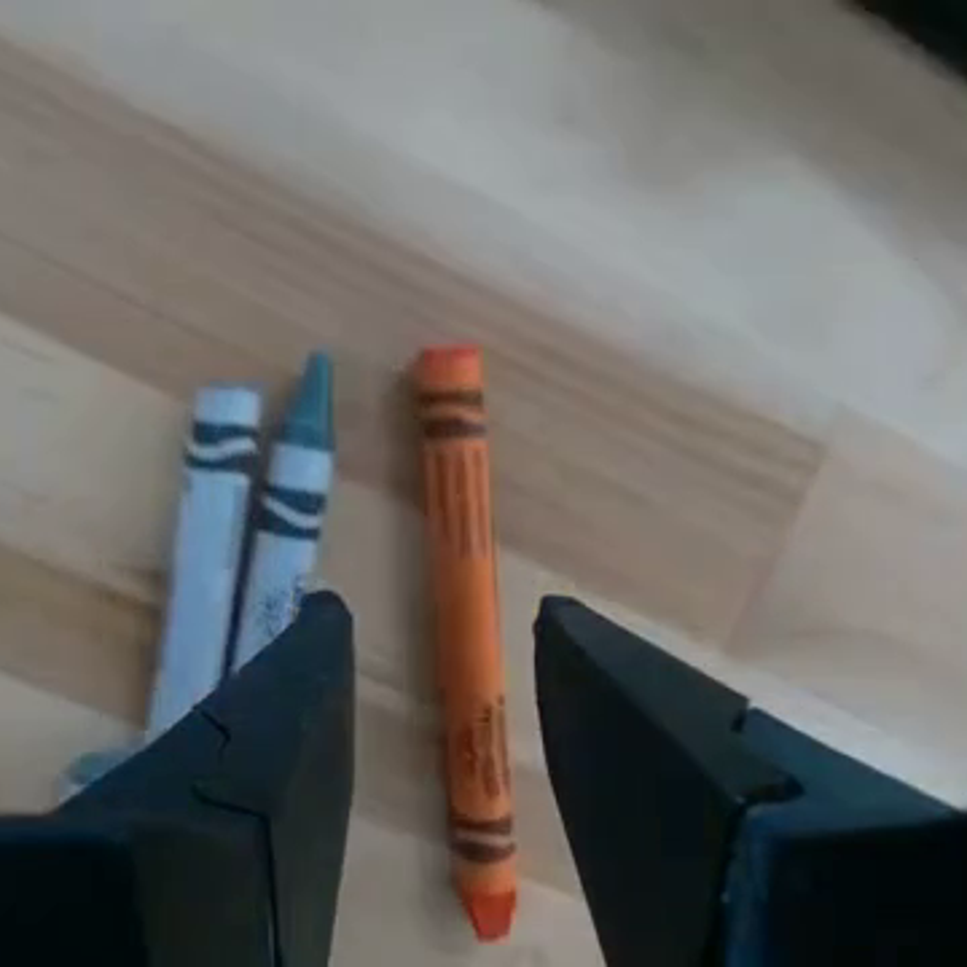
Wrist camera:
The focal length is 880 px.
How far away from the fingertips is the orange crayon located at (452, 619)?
Something like 15 millimetres.
